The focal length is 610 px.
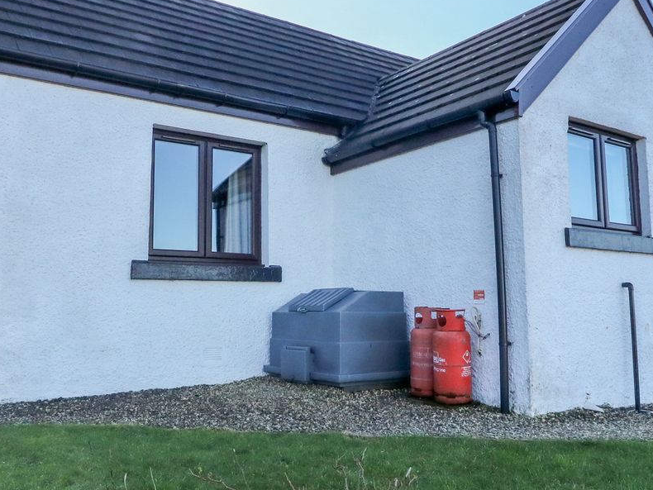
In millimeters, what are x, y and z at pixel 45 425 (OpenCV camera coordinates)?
(-2624, 1680, 5490)

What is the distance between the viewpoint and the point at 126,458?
439cm

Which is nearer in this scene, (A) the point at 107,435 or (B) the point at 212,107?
(A) the point at 107,435

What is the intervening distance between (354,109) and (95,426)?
6212 millimetres

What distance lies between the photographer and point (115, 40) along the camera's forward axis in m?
7.97

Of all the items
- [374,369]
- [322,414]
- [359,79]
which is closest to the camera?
[322,414]

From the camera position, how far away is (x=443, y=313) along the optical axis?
7.02 meters

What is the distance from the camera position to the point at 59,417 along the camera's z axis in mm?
5977

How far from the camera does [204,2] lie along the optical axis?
10.7m

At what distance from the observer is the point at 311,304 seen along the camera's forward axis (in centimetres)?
817

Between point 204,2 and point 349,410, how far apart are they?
7728 mm

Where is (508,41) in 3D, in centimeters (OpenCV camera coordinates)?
(243, -274, 833)

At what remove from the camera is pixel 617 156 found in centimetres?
847

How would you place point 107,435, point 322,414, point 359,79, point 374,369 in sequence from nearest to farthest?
point 107,435 → point 322,414 → point 374,369 → point 359,79

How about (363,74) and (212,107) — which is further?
(363,74)

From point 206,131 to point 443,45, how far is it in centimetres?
475

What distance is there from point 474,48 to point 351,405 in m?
5.56

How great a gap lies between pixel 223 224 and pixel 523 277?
4069mm

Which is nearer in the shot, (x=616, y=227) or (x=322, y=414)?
(x=322, y=414)

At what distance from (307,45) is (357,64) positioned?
100 cm

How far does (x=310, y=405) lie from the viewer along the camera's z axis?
6676 mm

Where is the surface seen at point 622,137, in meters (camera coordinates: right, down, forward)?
(3.95, -1.45, 8.44)

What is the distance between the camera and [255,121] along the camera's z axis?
340 inches
